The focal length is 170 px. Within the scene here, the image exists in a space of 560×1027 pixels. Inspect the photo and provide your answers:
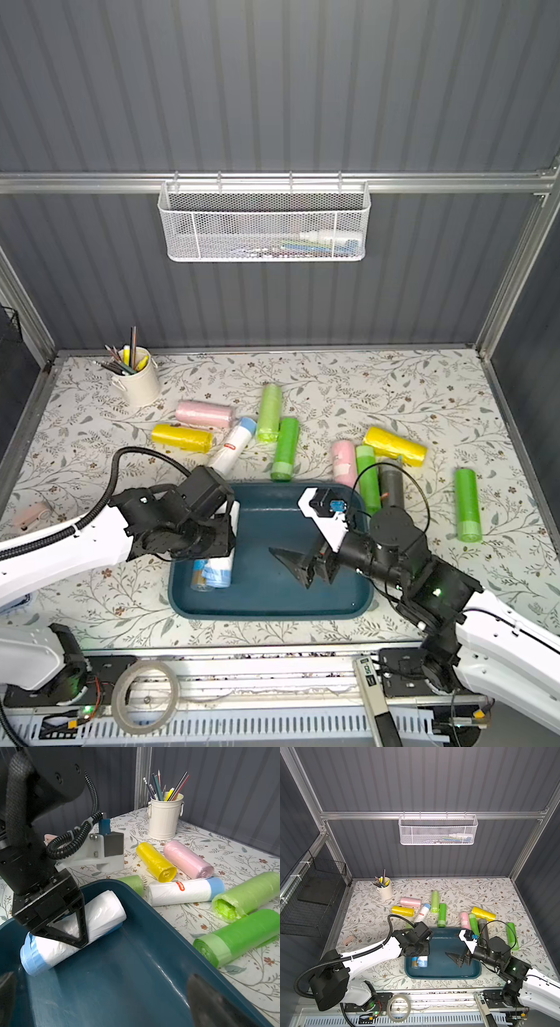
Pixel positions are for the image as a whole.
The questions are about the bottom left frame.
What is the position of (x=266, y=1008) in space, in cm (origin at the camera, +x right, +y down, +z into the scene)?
(16.3, 15.1, 27.5)

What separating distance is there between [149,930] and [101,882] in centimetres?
11.5

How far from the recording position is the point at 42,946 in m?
0.20

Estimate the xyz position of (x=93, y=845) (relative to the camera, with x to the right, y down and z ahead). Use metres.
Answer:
(-0.057, -0.046, 0.199)

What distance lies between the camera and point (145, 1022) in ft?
0.77

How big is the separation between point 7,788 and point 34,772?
0.76 inches

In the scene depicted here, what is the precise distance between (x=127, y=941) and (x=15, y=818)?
0.854ft

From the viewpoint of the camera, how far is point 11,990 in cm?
7.8

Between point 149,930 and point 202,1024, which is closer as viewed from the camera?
point 202,1024

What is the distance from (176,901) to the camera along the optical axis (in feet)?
1.25

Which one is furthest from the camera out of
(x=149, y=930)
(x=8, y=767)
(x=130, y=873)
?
(x=130, y=873)

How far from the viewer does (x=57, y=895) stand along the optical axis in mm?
151

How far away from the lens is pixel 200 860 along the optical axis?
446 millimetres

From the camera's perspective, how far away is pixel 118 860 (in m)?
0.22

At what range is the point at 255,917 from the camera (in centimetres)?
33.8

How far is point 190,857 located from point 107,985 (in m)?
0.33

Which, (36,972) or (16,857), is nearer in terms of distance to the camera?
(16,857)
